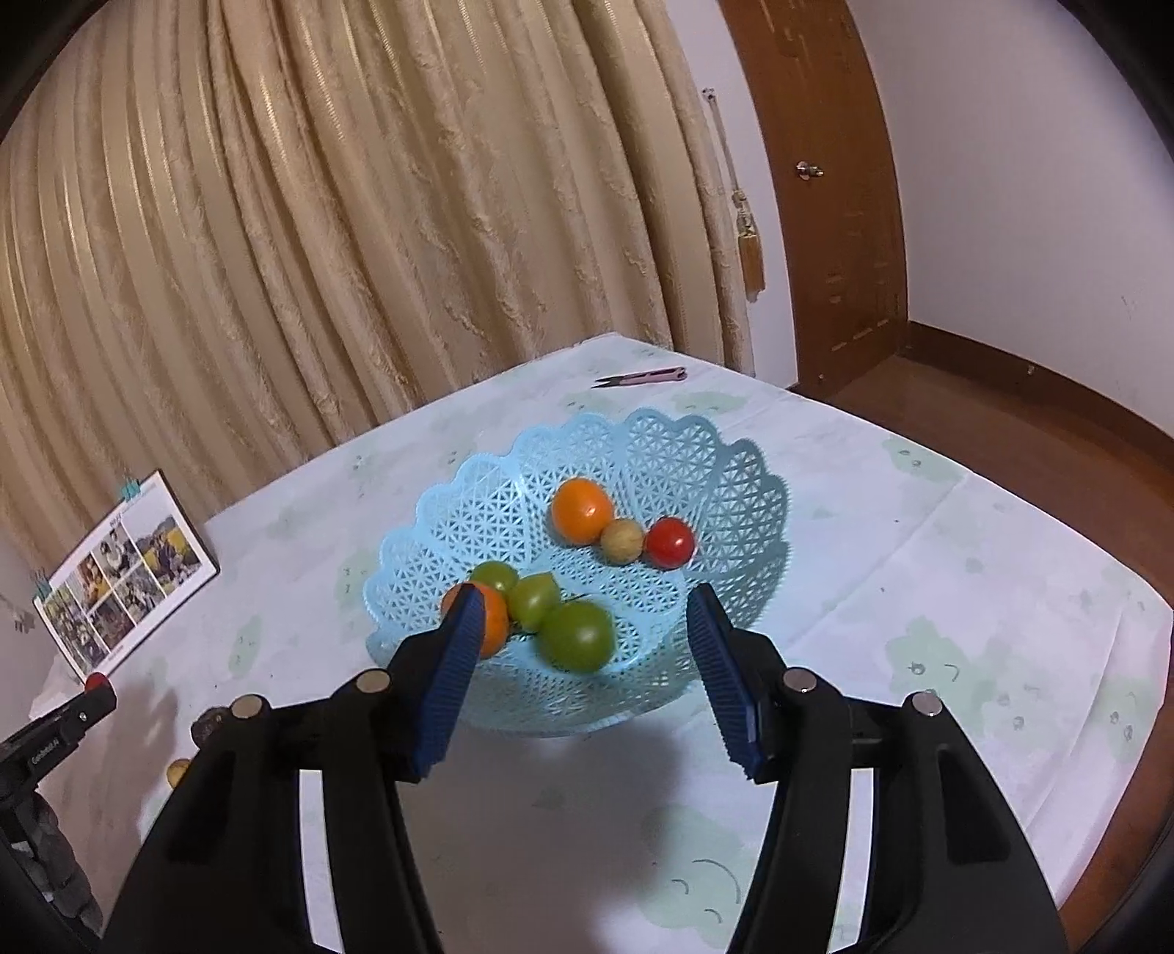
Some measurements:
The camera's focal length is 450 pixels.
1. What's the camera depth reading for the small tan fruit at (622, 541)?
Approx. 238 mm
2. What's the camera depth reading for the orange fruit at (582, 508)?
Approx. 260 mm
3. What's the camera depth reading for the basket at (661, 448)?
Approx. 272 mm
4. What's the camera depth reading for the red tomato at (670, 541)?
Approx. 229 mm
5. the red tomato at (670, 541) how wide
Approx. 27 mm
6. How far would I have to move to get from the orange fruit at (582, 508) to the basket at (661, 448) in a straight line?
Approx. 61 mm
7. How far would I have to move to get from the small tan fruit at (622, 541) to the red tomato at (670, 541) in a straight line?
Approx. 26 mm
